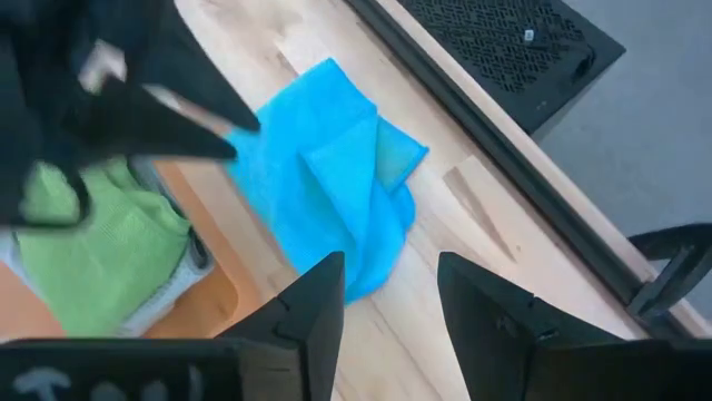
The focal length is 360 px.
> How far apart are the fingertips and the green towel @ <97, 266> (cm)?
30.3 cm
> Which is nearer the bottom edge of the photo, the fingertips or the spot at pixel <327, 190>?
the fingertips
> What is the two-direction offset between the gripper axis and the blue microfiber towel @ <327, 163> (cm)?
left: 4.1 cm and down: 3.4 cm
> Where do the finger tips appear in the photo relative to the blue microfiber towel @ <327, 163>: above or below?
below
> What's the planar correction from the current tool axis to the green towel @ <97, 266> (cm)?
left: 23.1 cm and down: 10.2 cm
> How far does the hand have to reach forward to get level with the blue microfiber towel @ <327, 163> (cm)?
25.4 cm
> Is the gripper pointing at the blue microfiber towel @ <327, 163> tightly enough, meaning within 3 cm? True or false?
false
